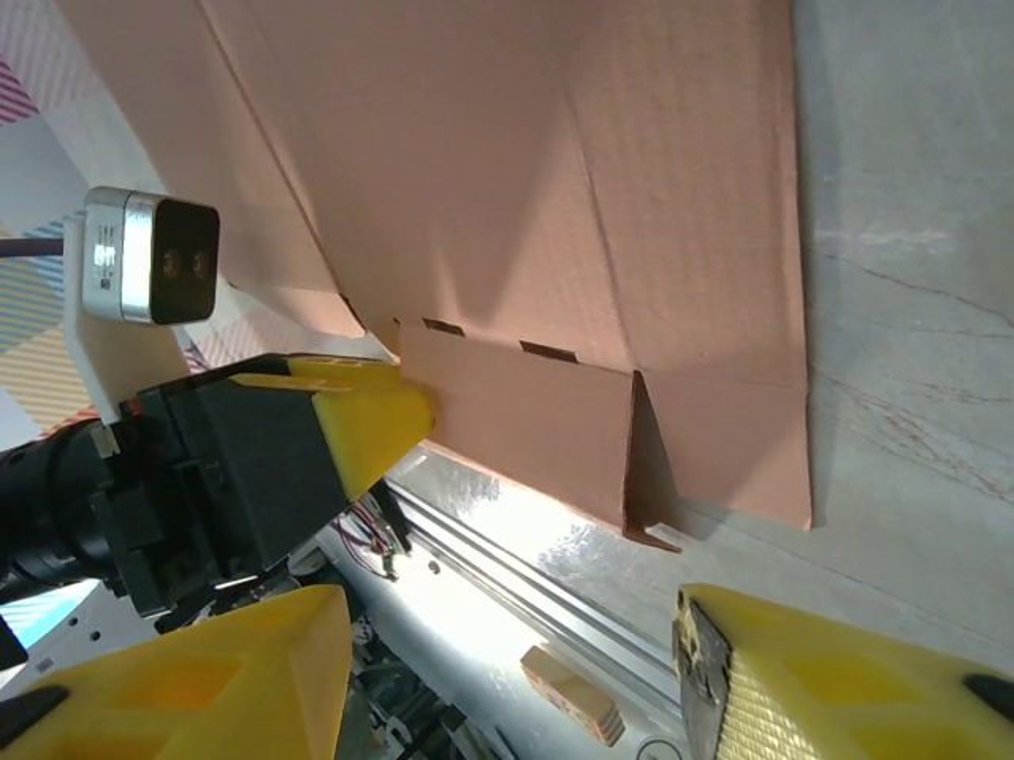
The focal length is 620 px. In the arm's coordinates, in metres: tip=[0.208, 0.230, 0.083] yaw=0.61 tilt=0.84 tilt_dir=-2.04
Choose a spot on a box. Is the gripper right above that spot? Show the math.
Box: pixel (536, 190)
Going straight down, the gripper lands at: (762, 357)
Offset right in the picture ≈ -0.063 m
Offset up in the picture ≈ 0.015 m
Picture right, in the arm's axes = (cos(yaw), sin(yaw)) = (cos(0.61), sin(0.61)) = (0.820, 0.573)
Picture up, in the arm's axes = (-sin(yaw), cos(yaw)) = (-0.573, 0.820)
Move = offset right × picture right + offset up × picture up = -0.063 × (0.820, 0.573) + 0.015 × (-0.573, 0.820) = (-0.060, -0.024) m
New position = tip + move = (0.208, 0.230) + (-0.060, -0.024) = (0.148, 0.206) m
Distance to move = √((-0.060)² + (-0.024)²) = 0.065 m
Lined up (within 0.02 m)? 0.065 ≥ 0.02, so no
